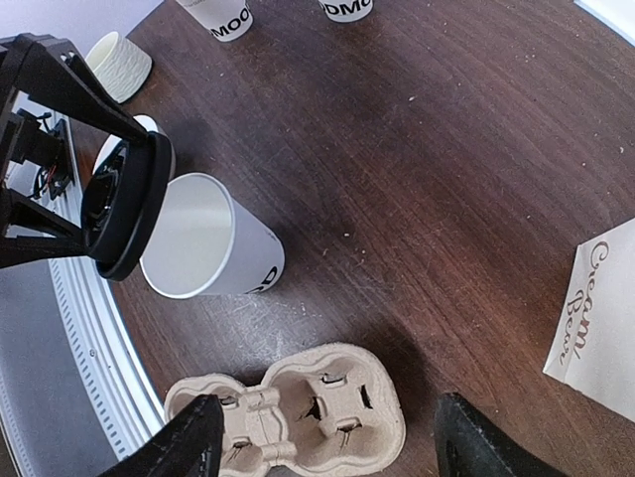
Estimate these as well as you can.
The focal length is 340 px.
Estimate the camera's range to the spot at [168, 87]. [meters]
0.430 m
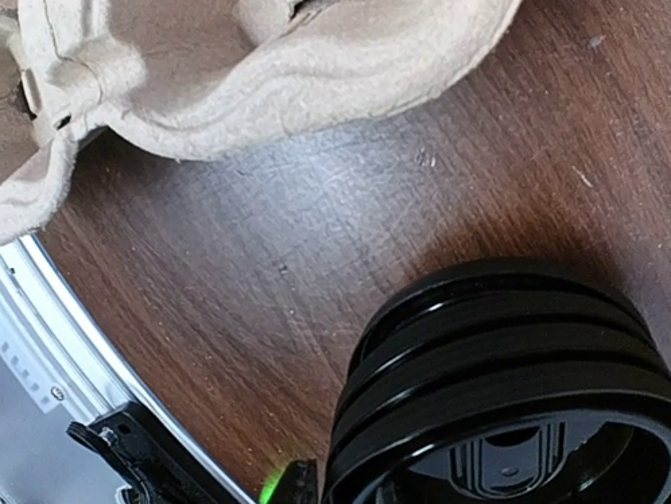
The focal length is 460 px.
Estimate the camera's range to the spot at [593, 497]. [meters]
0.098 m
